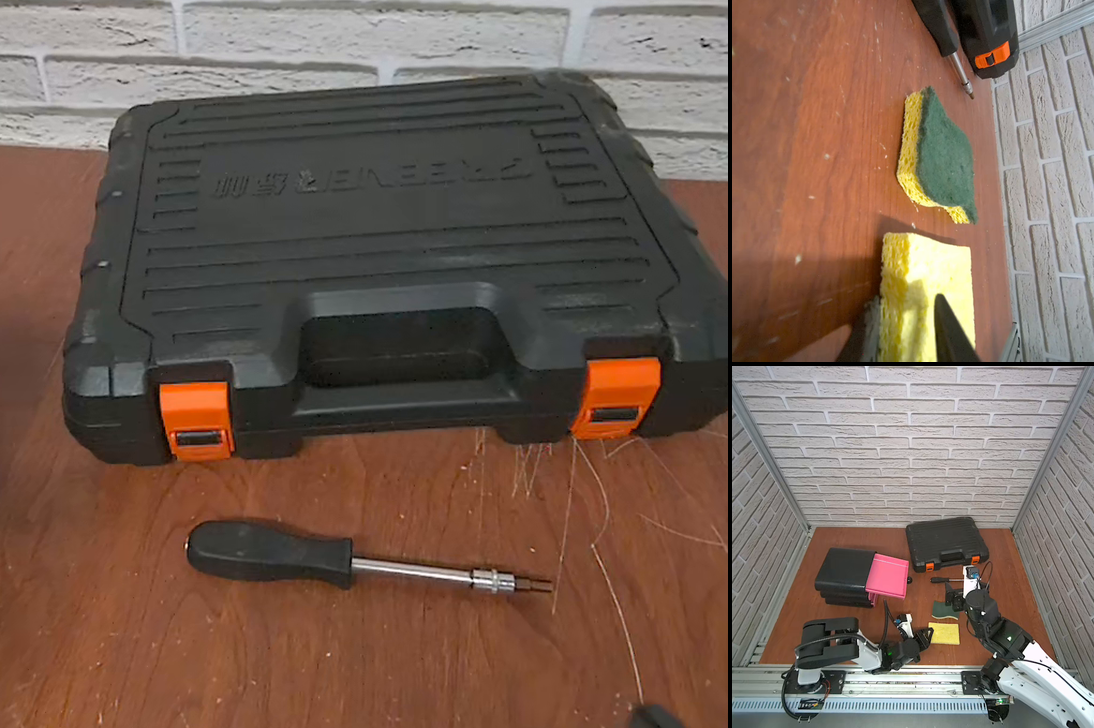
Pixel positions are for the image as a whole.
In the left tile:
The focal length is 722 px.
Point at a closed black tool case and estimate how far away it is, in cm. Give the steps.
Position in the image: (396, 268)
Edges: (80, 284), (706, 248)
Apparent size = √((706 − 80)² + (284 − 248)²) = 627 px
Real size ≈ 35.5 cm
Distance = focal length × real size ÷ apparent size = 722 × 35.5 ÷ 627 = 40.9 cm
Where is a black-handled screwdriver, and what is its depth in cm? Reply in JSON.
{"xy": [352, 565], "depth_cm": 36.8}
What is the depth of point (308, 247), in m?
0.426
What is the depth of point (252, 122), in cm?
51.9
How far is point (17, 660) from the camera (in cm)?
35.8
